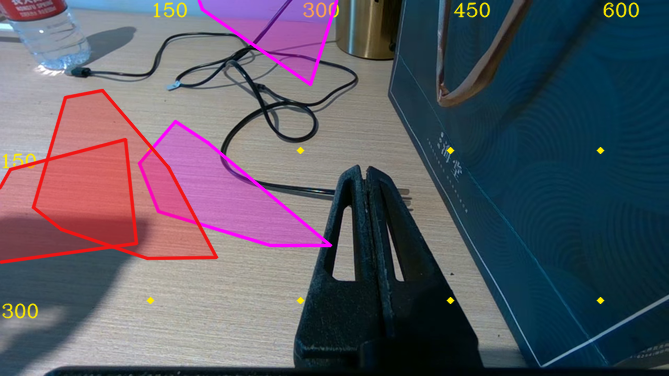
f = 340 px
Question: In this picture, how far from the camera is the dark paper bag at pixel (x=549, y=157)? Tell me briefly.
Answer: 18.0cm or so.

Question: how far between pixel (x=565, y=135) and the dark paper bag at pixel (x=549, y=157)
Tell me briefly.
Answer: I get 1.6cm.

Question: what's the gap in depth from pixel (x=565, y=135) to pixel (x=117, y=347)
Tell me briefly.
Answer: About 4.6cm further away.

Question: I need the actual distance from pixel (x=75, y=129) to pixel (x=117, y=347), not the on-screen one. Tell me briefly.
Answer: Around 26.8cm.

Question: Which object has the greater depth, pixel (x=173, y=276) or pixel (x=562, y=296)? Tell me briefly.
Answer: Pixel (x=173, y=276) is the more distant one.

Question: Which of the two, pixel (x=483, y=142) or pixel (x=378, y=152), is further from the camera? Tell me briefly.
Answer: Pixel (x=378, y=152) is farther.

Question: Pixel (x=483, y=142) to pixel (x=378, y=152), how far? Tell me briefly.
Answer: Close to 13.2cm.

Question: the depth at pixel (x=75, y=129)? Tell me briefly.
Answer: Looks like 36.4cm.

